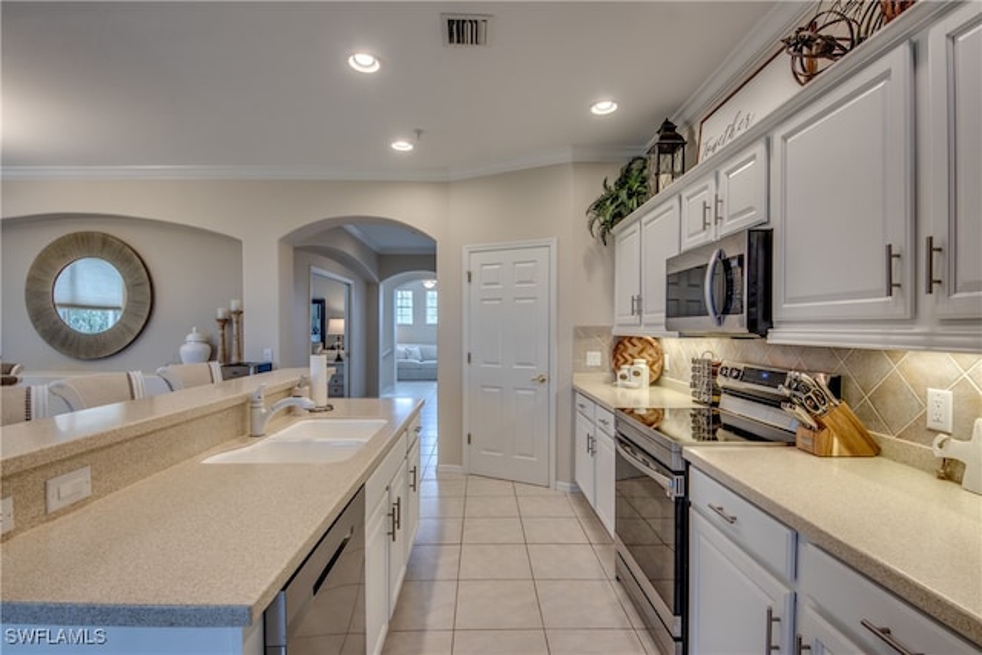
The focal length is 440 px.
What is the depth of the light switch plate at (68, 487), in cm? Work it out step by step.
Edges: (45, 498), (92, 479)
Real span ≈ 12.0 cm
Apparent span = √((92 − 45)² + (498 − 479)²) = 51 px
Distance from the camera = focal length × real span ÷ apparent span = 440 × 12.0 ÷ 51 = 103.5 cm
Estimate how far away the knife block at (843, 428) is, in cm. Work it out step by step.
Edges: (795, 445), (879, 445)
Real span ≈ 29.0 cm
Apparent span = 879 − 795 = 84 px
Distance from the camera = focal length × real span ÷ apparent span = 440 × 29.0 ÷ 84 = 151.9 cm
